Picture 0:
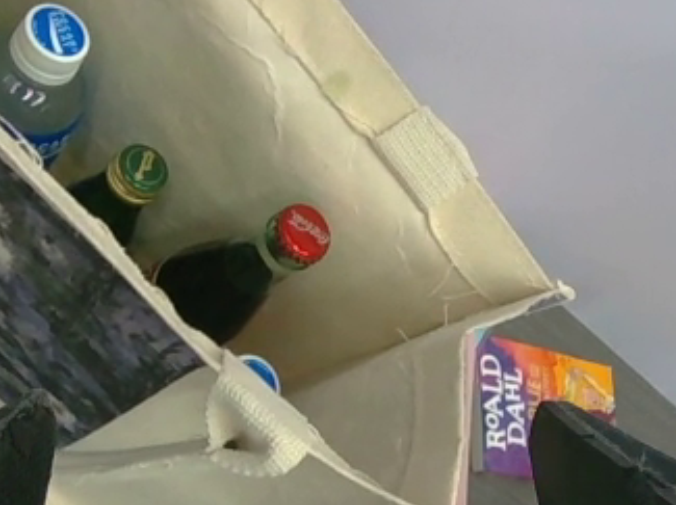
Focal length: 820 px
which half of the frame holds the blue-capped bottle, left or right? left
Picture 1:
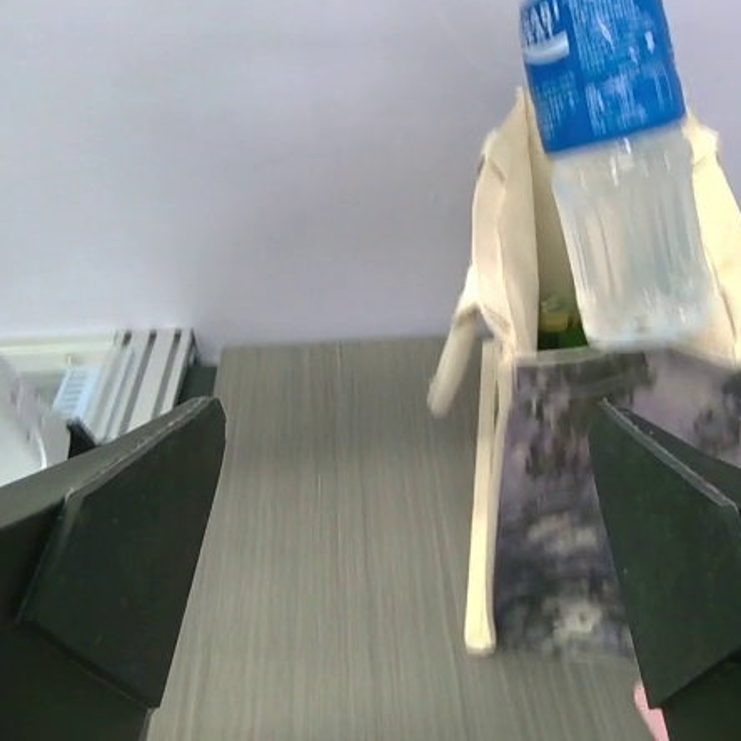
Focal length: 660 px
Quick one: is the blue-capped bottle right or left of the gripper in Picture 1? right
